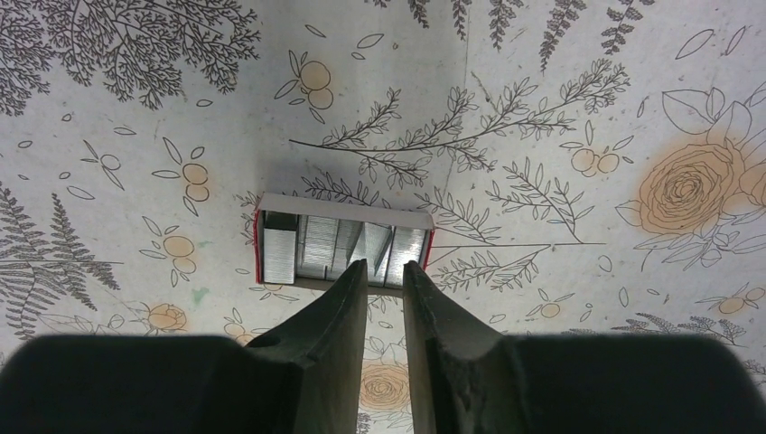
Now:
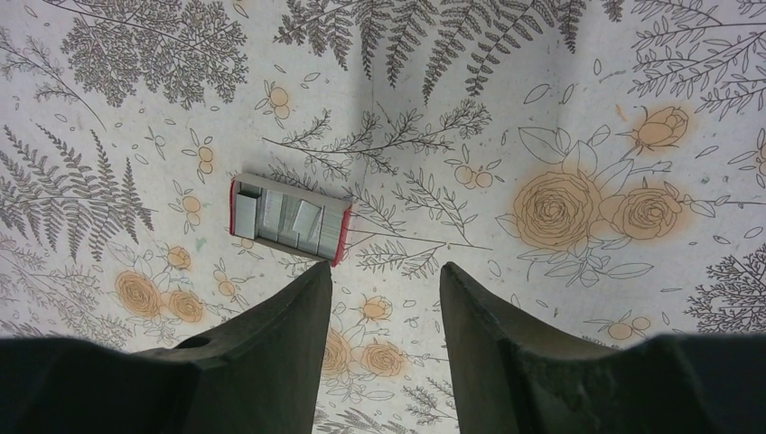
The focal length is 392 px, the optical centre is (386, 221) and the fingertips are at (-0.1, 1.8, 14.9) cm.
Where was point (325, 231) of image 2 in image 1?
[395, 256]
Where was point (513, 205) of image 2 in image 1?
[639, 190]
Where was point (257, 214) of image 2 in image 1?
[297, 249]
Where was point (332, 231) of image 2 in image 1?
[405, 255]
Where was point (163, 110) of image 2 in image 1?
[110, 114]
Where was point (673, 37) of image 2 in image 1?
out of view
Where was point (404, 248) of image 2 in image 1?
[496, 258]
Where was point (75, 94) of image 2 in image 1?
out of view
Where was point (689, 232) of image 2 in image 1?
out of view
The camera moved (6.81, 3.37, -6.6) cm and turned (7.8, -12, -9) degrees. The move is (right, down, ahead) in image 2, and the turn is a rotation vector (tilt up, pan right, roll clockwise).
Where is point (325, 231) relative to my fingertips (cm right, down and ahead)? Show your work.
Same point in image 1: (395, 256)
Lens distortion: small
With the camera's turn undone = (395, 256) rotated by (-7.8, 12, 9) degrees = (469, 320)
Disparity in x = 469 - 325 = 144 px
Pixels from centre = 469 - 386 = 83 px
Depth = (focal length * move right - pixels from centre * move ahead) / disparity = (392 * 6.81 - 83 * (-6.6)) / 144 = (2669.52 - (-547.8)) / 144 = 3217.32 / 144 = 22.3 cm
Right of the camera = (x - centre x) * depth / focal length = (325 - 386) * 22.3 / 392 = -3.5 cm
Down from the camera = (y - centre y) * depth / focal length = (231 - 221) * 22.3 / 392 = 0.6 cm
Offset = (right, down, depth) - fingertips = (-3.5, 0.6, 22.3) - (-0.1, 1.8, 14.9) = (-3.4, -1.2, 7.4) cm
Would closing now pinch that exact spot? no
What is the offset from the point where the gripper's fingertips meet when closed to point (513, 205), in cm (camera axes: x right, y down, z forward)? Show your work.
Same point in image 1: (639, 190)
Lens distortion: small
With the camera's turn undone = (639, 190) rotated by (-7.8, 12, 9) degrees = (775, 298)
Disparity in x = 775 - 513 = 262 px
Pixels from centre = 775 - 386 = 389 px
Depth = (focal length * move right - pixels from centre * move ahead) / disparity = (392 * 6.81 - 389 * (-6.6)) / 262 = (2669.52 - (-2567.4)) / 262 = 5236.92 / 262 = 20.0 cm
Right of the camera = (x - centre x) * depth / focal length = (513 - 386) * 20.0 / 392 = 6.5 cm
Down from the camera = (y - centre y) * depth / focal length = (205 - 221) * 20.0 / 392 = -0.8 cm
Offset = (right, down, depth) - fingertips = (6.5, -0.8, 20.0) - (-0.1, 1.8, 14.9) = (6.6, -2.6, 5.1) cm
Would closing now pinch that exact spot? no
